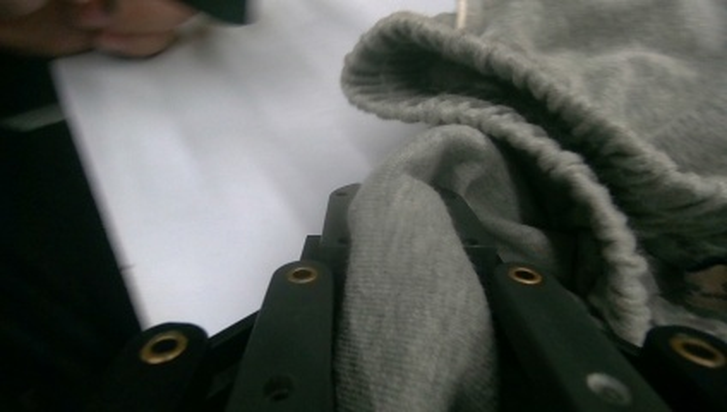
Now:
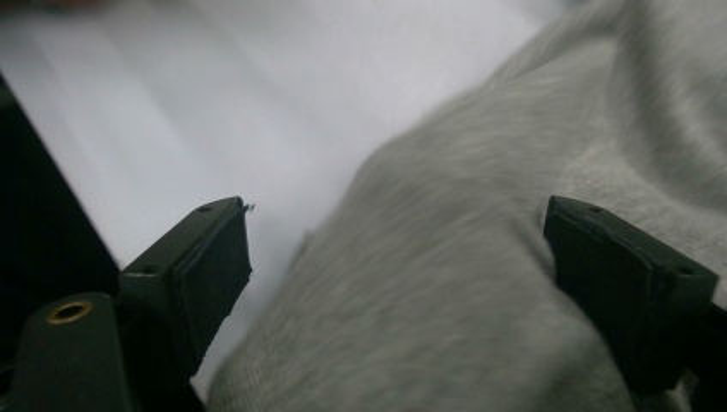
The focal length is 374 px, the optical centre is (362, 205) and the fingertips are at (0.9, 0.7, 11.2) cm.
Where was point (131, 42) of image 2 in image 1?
[172, 87]
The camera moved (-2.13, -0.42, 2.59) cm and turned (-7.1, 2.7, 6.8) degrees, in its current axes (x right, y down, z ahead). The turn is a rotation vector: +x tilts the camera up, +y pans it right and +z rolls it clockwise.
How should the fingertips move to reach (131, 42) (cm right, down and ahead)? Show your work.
Match in image 1: (172, 87)
Lens distortion: small
Corrected for the turn = (172, 87) rotated by (7.1, -2.7, -6.8) degrees = (123, 56)
Parallax in y = 56 - 42 = 14 px
Pixels from centre = 56 - 205 = -149 px
Depth = (focal length × move down - pixels from centre × move ahead) / parallax = (374 × (-0.42) - (-149) × 2.59) / 14 = (-157.08 - (-385.91)) / 14 = 228.83 / 14 = 16.3 cm
Right of the camera ≈ -10.2 cm
Down from the camera ≈ -7.3 cm
Offset = (right, down, depth) - fingertips = (-10.2, -7.3, 16.3) - (0.9, 0.7, 11.2) = (-11.1, -8.0, 5.1) cm
Between the fingers? no
